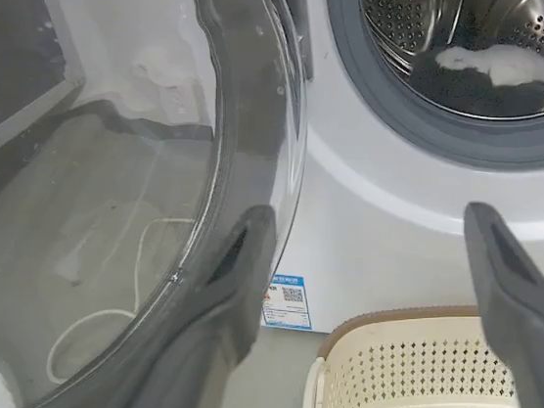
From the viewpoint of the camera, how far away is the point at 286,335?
73.1 cm

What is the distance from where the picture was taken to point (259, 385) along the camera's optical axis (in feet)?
2.219

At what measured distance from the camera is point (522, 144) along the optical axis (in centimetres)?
44.2

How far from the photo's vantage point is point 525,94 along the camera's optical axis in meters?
0.522

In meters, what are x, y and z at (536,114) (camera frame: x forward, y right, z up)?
(0.490, 0.294, 0.100)

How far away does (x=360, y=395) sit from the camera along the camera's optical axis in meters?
0.585

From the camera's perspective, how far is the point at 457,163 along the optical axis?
0.472 metres

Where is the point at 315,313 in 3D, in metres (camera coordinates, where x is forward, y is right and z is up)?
(0.658, 0.059, -0.150)

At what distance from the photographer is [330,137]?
19.73 inches

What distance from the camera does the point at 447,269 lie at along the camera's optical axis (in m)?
0.538

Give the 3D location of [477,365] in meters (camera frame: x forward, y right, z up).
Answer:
(0.556, 0.249, -0.201)

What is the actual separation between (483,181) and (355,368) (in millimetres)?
265

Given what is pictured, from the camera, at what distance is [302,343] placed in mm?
713

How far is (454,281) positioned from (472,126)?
186 millimetres

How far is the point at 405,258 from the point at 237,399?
0.300m

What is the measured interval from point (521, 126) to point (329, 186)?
22.0 centimetres
